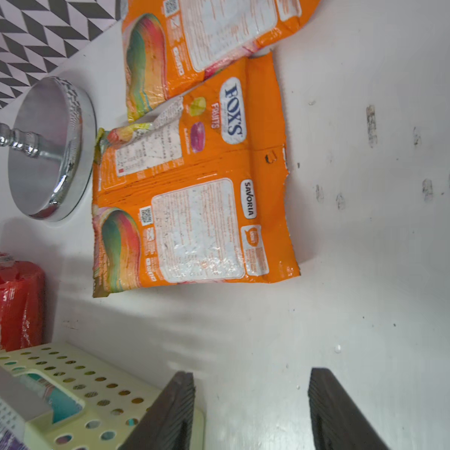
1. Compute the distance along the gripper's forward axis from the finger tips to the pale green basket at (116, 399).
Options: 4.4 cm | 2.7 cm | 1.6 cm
4.4 cm
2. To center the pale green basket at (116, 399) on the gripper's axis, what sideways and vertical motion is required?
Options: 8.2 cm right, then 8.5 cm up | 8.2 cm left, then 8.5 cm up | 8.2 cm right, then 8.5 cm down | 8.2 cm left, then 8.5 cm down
8.2 cm left, then 8.5 cm down
